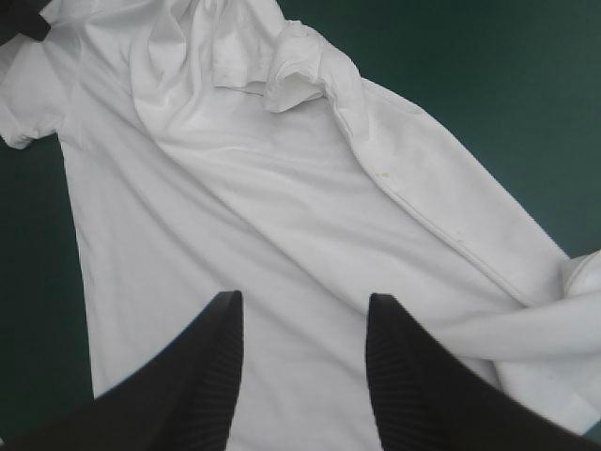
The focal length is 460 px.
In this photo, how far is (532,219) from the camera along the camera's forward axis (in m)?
0.324

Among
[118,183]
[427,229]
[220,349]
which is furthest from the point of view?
[118,183]

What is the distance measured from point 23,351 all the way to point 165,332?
0.490 ft

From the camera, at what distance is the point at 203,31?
0.456 metres

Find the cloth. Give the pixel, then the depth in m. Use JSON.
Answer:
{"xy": [235, 189], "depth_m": 0.394}

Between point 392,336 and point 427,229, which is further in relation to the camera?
point 427,229

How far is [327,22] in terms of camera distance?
1.378 ft

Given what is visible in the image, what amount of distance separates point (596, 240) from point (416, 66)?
7.27 inches

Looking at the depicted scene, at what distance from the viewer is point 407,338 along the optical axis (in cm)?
9.3

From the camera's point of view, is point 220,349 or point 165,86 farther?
point 165,86

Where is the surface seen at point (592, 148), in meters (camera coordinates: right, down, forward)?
(0.203, -0.038, 0.325)

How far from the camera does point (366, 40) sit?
0.403 meters

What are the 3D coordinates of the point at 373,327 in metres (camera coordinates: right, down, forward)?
(0.017, 0.029, 0.110)

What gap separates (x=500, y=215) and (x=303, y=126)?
17.1 cm

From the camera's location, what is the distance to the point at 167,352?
0.088 metres

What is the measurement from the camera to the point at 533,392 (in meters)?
0.294

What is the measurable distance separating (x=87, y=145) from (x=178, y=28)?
148 millimetres

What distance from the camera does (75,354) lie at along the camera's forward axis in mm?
412
